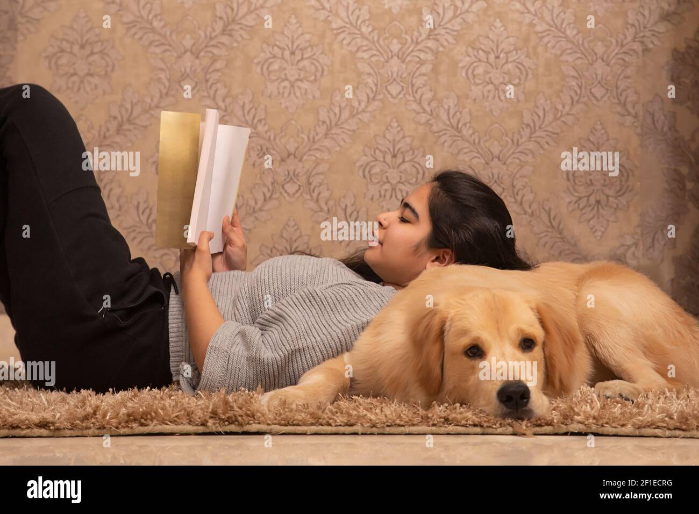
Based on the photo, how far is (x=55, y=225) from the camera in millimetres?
1393

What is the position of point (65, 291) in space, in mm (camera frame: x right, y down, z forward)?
(-597, 73, 1355)

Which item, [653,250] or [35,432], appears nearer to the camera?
[35,432]

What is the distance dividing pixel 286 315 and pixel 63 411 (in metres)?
0.47

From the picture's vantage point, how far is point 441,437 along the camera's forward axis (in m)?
1.05

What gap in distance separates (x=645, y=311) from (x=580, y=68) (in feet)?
6.14

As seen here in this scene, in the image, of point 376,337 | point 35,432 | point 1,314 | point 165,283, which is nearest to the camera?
point 35,432

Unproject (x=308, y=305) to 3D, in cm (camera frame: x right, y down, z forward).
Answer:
(-9, 10, 140)

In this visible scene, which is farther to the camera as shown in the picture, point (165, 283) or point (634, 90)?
point (634, 90)

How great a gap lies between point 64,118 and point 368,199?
63.3 inches

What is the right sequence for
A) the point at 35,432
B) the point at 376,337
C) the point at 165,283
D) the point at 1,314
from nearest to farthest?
the point at 35,432
the point at 376,337
the point at 165,283
the point at 1,314

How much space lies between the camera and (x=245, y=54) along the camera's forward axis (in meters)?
2.91

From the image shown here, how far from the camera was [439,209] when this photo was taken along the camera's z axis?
167cm

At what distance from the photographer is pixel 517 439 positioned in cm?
103

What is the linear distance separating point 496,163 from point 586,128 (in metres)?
0.45

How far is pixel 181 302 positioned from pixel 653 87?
2437 mm

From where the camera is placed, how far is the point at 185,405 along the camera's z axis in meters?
1.14

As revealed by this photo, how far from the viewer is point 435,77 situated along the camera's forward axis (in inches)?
115

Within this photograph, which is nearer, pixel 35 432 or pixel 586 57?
pixel 35 432

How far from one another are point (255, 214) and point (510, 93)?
1.27 m

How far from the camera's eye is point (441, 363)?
1.17 metres

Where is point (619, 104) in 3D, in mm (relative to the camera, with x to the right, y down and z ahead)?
(1224, -694, 2930)

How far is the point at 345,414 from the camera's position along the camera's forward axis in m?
1.12
